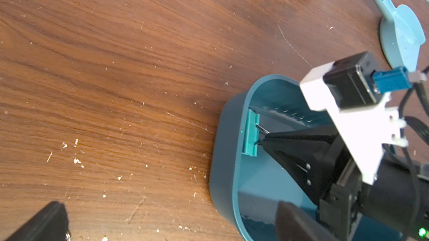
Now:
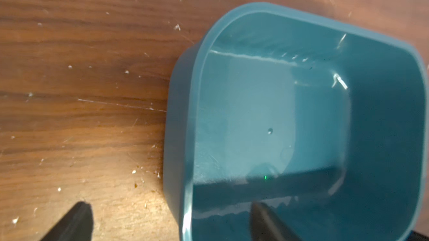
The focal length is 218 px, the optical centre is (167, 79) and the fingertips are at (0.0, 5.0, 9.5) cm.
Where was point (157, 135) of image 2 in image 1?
[207, 148]
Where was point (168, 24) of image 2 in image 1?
[221, 80]
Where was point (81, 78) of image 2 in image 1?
[170, 100]
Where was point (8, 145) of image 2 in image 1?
[126, 129]
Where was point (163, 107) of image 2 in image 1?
[213, 130]
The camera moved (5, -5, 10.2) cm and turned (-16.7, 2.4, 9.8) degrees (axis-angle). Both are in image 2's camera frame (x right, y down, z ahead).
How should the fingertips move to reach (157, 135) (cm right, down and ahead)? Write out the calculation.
Same point in image 1: (207, 148)
Lens distortion: small
Corrected for the turn = (207, 148) rotated by (16.7, -2.4, -9.8) degrees = (201, 76)
Disparity in y = 76 − 135 = -59 px
Pixels from centre = 76 − 79 = -3 px
Depth = (focal length × move down − pixels from centre × move ahead) ÷ disparity = (218 × (-5) − (-3) × 10.2) ÷ (-59) = (-1090 − (-30.6)) ÷ (-59) = -1059.4 ÷ (-59) = 18.0 cm
Right of the camera ≈ -0.8 cm
Down from the camera ≈ 4.3 cm
From the fingertips = (right, down, depth) − fingertips = (-0.8, 4.3, 18.0) − (0.0, 5.0, 9.5) = (-0.8, -0.7, 8.5) cm
Between the fingers? no
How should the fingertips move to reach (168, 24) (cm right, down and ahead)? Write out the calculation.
Same point in image 1: (221, 80)
Lens distortion: small
Corrected for the turn = (221, 80) rotated by (16.7, -2.4, -9.8) degrees = (208, 6)
Disparity in x = 208 − 168 = 40 px
Pixels from centre = 208 − 167 = 41 px
Depth = (focal length × move right − pixels from centre × move ahead) ÷ disparity = (218 × 5 − 41 × 10.2) ÷ 40 = (1090 − 418.2) ÷ 40 = 671.8 ÷ 40 = 16.8 cm
Right of the camera ≈ 0.1 cm
Down from the camera ≈ -4.0 cm
From the fingertips = (right, down, depth) − fingertips = (0.1, -4.0, 16.8) − (0.0, 5.0, 9.5) = (0.1, -9.0, 7.3) cm
Between the fingers? no
